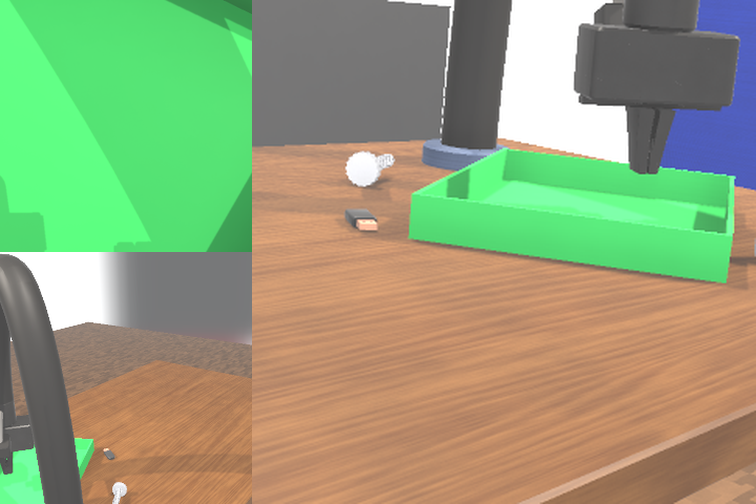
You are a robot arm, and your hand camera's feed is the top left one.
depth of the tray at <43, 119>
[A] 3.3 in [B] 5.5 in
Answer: B
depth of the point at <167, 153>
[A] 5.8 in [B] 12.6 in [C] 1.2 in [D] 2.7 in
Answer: A
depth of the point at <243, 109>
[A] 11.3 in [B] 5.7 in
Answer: B
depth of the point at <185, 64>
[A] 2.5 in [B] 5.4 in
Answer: B
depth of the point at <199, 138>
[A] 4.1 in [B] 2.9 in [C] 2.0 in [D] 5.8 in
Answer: D
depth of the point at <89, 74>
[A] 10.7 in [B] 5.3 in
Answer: B
